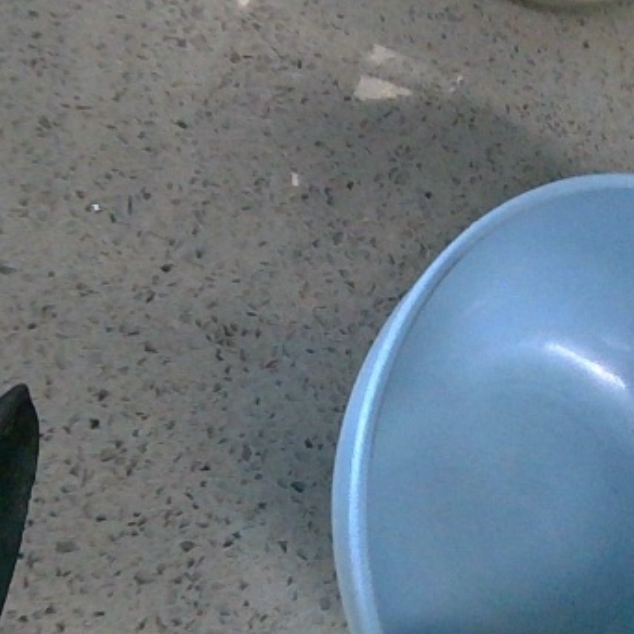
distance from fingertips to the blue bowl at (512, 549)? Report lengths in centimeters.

About 10.2 centimeters

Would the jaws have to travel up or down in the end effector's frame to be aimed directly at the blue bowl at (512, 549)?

Down

